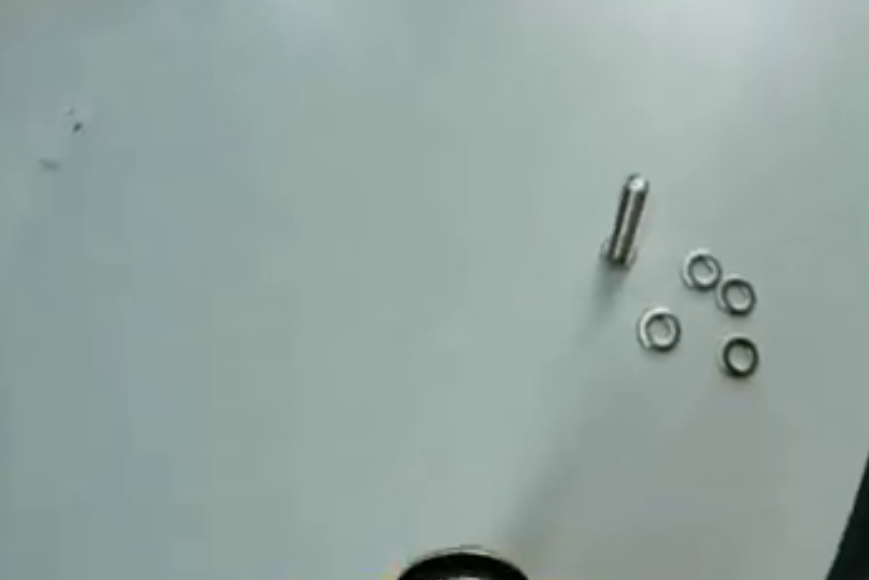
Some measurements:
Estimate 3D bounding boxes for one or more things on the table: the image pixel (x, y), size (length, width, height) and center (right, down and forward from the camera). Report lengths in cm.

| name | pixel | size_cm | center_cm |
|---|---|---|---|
| silver metal bolt | [619, 249] | [1.2, 1.0, 6.1] | [7.7, -2.5, 20.9] |

